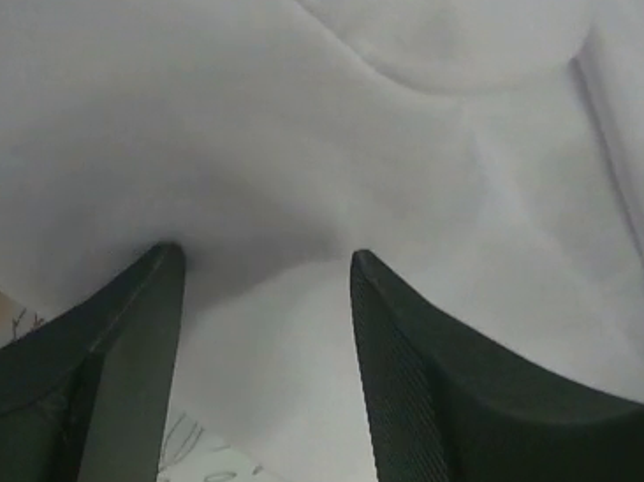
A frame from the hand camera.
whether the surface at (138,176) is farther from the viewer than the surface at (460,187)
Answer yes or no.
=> no
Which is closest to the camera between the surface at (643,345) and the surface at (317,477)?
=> surface at (317,477)
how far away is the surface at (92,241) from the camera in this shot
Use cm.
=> 14.0
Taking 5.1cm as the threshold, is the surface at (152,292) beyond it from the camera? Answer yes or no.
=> yes
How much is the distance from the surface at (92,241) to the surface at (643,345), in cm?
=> 19.1
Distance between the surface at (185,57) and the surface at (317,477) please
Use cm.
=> 12.8
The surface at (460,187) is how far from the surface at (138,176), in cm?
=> 8.3
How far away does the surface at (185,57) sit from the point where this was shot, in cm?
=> 13.1
